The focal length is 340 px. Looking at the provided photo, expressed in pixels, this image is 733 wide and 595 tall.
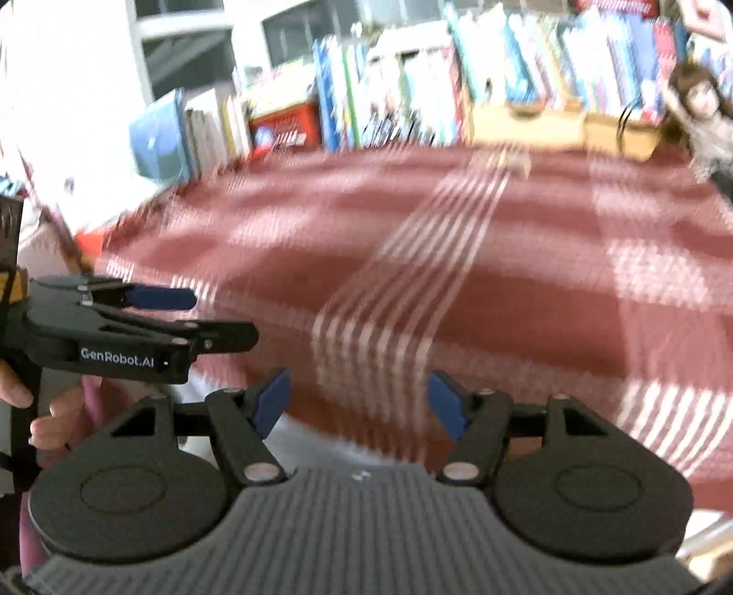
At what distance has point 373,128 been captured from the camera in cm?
75.2

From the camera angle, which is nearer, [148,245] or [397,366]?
[397,366]

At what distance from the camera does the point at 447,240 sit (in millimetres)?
296

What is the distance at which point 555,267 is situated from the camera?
0.761 feet

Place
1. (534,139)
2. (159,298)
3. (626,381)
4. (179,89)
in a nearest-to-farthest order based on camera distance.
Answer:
1. (626,381)
2. (159,298)
3. (534,139)
4. (179,89)

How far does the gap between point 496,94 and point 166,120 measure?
733 mm

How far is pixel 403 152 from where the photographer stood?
61.0cm

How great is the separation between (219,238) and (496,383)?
0.365 metres

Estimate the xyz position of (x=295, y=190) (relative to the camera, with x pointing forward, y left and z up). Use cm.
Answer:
(51.0, 10.6, 16.0)

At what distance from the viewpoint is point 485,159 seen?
507mm

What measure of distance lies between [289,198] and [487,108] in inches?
18.11

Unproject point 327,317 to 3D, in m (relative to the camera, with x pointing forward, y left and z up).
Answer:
(0.237, 0.025, -0.017)

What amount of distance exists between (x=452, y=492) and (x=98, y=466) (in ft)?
0.222

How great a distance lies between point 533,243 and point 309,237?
219mm

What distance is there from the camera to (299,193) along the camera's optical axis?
19.44 inches

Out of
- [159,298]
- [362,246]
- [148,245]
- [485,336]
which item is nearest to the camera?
[485,336]

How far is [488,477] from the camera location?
5.5 centimetres

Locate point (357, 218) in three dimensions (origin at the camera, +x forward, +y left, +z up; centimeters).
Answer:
(37.2, 0.6, 8.2)

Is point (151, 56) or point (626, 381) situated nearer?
point (626, 381)

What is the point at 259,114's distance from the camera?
818 millimetres

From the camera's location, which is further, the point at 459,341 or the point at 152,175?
the point at 152,175

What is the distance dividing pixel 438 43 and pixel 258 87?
1.659ft

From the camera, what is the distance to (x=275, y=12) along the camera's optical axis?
834 millimetres
